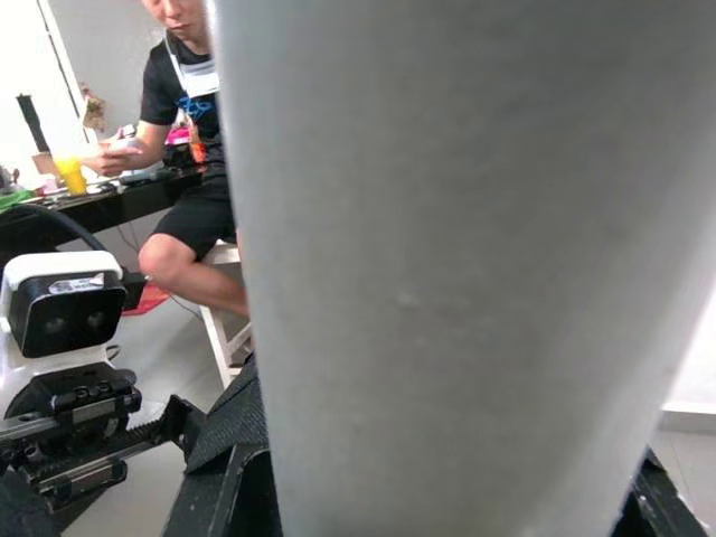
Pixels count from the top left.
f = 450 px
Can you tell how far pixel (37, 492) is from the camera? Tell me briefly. Approximately 7.8 in.
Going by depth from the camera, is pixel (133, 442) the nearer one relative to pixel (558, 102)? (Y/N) N
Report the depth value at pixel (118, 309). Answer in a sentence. The depth is 9.3 in.
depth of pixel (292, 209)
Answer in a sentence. The camera is 2.0 in from pixel (292, 209).
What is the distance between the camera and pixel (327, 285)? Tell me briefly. Depth: 2.0 in.
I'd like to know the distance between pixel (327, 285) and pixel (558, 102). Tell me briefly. Estimated: 1.2 in.
